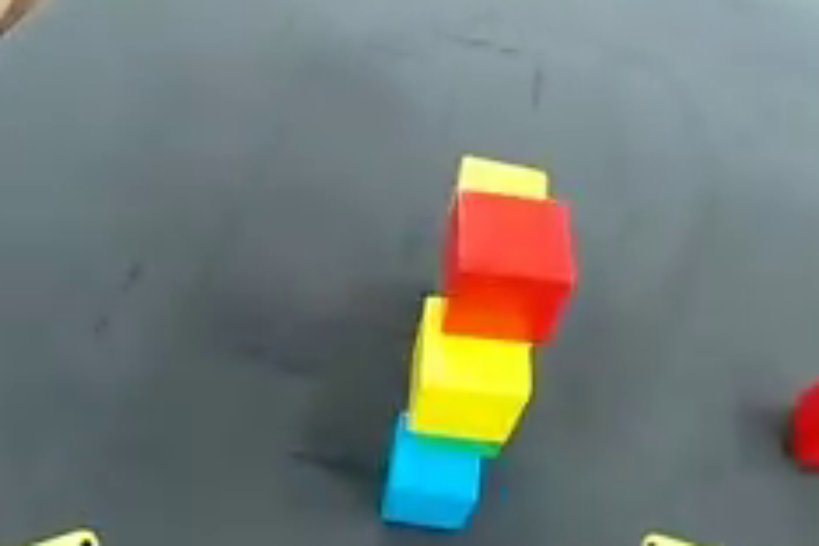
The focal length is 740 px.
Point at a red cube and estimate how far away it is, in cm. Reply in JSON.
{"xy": [509, 260], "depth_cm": 18.6}
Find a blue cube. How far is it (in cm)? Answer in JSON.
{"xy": [428, 470], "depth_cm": 24.1}
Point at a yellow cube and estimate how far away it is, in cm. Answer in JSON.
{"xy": [467, 386], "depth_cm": 19.6}
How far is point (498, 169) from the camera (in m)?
0.25
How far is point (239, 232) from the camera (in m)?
0.34
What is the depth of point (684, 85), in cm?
46.1
